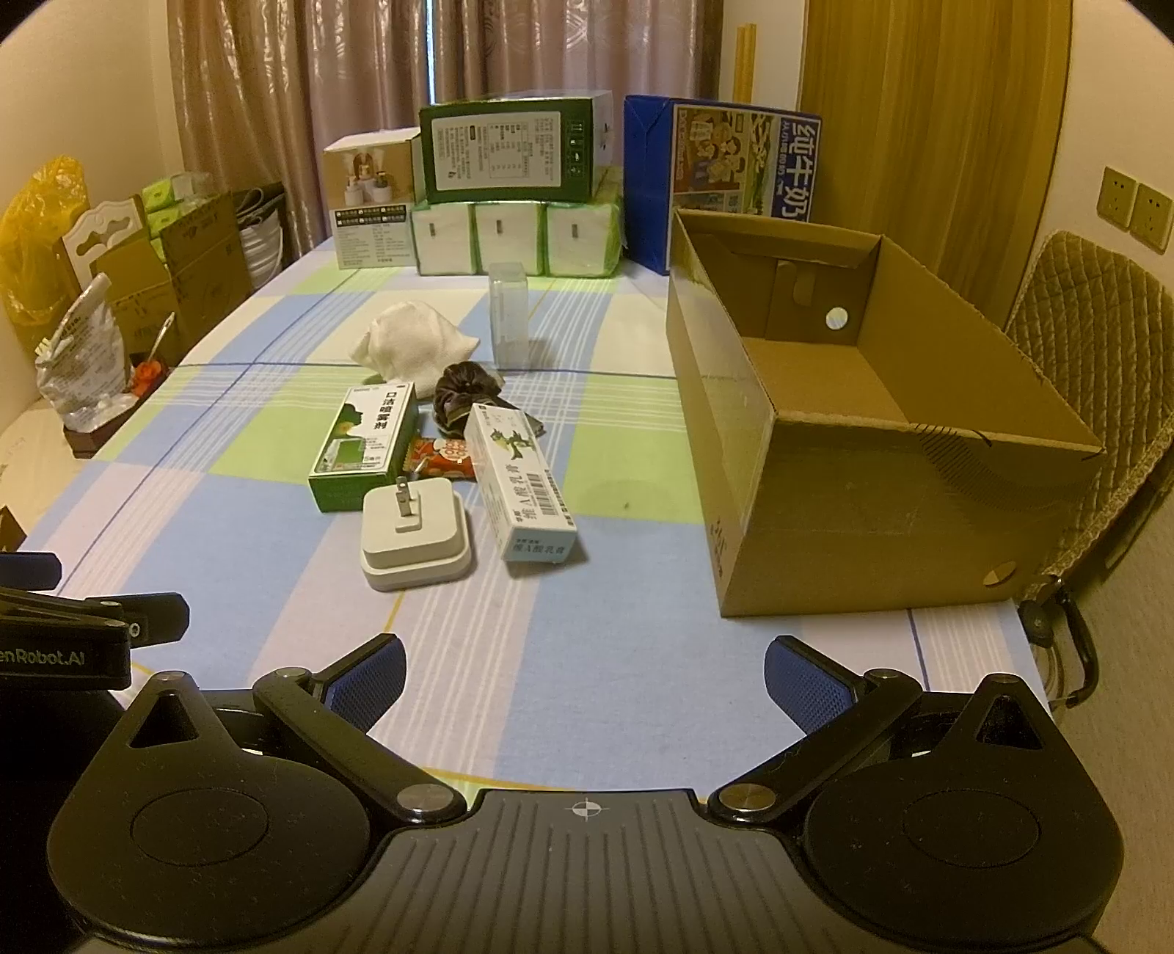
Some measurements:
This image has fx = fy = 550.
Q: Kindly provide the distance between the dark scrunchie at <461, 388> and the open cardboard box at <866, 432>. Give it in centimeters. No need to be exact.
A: I get 30 cm.
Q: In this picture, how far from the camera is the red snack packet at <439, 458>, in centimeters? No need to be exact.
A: 36 cm, roughly.
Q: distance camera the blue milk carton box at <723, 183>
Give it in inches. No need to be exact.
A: Depth: 23 in.
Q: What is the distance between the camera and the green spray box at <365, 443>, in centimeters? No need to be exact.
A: About 35 cm.
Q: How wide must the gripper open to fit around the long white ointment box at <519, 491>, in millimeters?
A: That'd be about 44 mm.
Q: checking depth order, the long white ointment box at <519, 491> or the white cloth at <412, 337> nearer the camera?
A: The long white ointment box.
